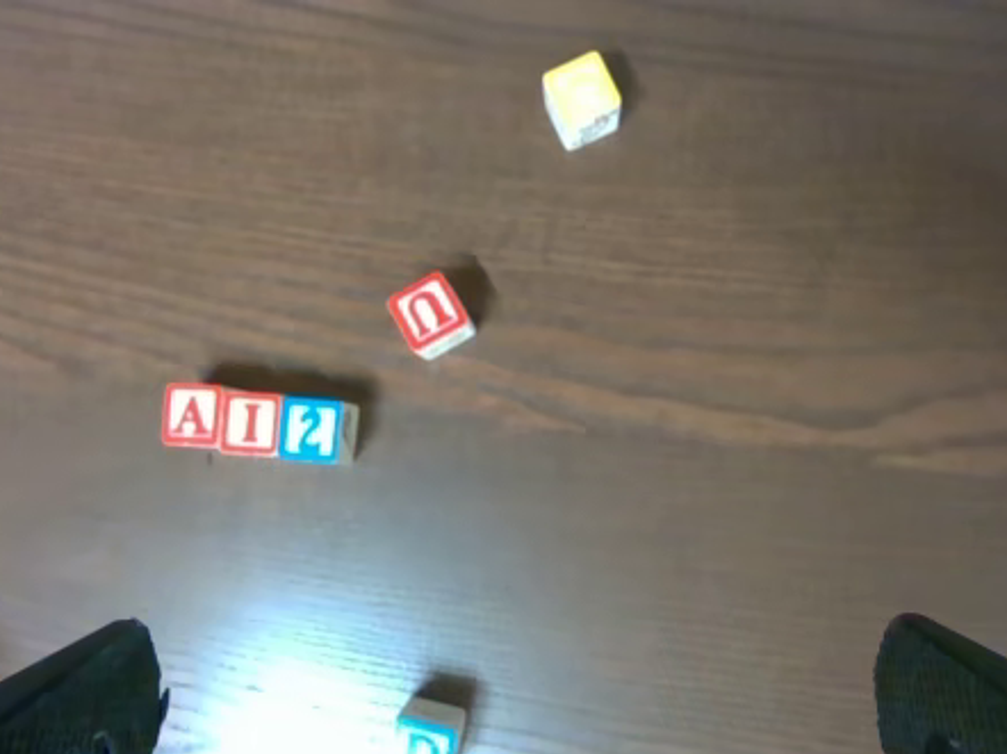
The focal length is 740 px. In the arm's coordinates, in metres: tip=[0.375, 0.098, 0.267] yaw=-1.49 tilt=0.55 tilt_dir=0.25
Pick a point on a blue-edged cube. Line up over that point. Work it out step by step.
Blue-edged cube: at (429, 720)
Going straight down, the gripper lands at: (563, 540)
Offset right in the image ≈ -0.062 m
Offset up in the image ≈ -0.082 m
Image right, in the arm's axes = (cos(yaw), sin(yaw)) = (cos(-1.49), sin(-1.49)) = (0.081, -0.997)
Image up, in the arm's axes = (-sin(yaw), cos(yaw)) = (0.997, 0.081)
Move = offset right * image right + offset up * image up = -0.062 * (0.081, -0.997) + (-0.082) * (0.997, 0.081) = (-0.087, 0.055) m
Goal = tip + move = (0.375, 0.098) + (-0.087, 0.055) = (0.288, 0.153) m
Length of the move = sqrt((-0.087)^2 + 0.055^2) = 0.103 m
Lined up to begin with (within 0.02 m)? 0.103 >= 0.02, so no
